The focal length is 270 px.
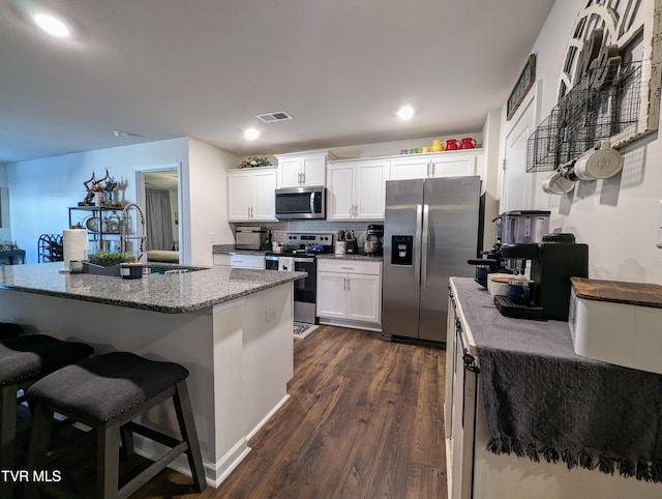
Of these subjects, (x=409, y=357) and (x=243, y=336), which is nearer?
(x=243, y=336)

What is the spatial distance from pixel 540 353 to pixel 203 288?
1372 mm

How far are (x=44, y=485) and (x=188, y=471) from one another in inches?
21.6

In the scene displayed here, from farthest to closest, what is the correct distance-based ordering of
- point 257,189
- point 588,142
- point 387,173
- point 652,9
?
point 257,189 > point 387,173 > point 588,142 > point 652,9

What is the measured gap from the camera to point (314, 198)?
3.75 meters

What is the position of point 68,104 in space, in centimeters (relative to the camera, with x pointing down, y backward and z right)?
(-149, -280, -268)

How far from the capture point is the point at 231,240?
4578 millimetres

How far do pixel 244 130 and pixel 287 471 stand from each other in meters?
3.48

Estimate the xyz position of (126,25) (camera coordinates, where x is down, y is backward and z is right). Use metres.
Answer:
(-1.40, -1.71, -1.28)

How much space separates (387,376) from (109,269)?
2.24 metres

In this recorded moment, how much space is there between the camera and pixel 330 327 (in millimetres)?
3574

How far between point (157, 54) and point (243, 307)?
6.47 feet

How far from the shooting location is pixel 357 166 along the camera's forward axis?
3.64 metres

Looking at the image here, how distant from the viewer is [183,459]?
55.1 inches

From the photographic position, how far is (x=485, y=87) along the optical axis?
241cm

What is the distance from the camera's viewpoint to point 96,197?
4.34 meters

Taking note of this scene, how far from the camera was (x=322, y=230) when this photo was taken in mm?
4195

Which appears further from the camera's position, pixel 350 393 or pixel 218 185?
pixel 218 185

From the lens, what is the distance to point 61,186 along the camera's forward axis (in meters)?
4.77

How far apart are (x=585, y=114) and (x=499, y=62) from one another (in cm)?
140

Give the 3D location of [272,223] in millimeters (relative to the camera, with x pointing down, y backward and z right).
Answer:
(-434, -4512, -962)

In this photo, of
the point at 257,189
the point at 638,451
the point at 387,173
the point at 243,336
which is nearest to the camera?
the point at 638,451

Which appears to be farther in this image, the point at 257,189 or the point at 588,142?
the point at 257,189
